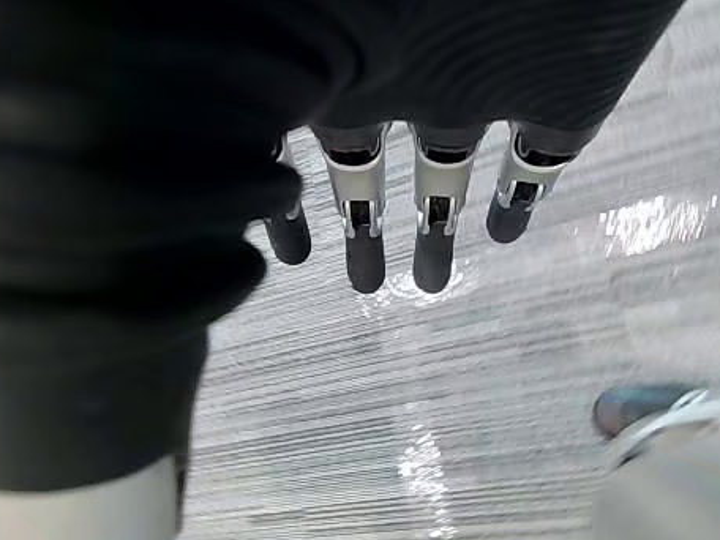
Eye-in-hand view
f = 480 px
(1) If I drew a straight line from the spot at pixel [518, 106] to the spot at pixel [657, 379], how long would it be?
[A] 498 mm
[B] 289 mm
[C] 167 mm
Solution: A
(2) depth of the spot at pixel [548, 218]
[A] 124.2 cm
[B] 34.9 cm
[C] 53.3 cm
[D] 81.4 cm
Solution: C
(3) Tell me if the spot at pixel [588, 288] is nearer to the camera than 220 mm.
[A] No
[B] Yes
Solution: A
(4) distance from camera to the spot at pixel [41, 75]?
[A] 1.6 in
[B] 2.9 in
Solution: A
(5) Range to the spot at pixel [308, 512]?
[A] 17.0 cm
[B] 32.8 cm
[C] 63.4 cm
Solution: C
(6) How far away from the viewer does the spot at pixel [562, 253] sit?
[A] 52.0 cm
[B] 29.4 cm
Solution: A
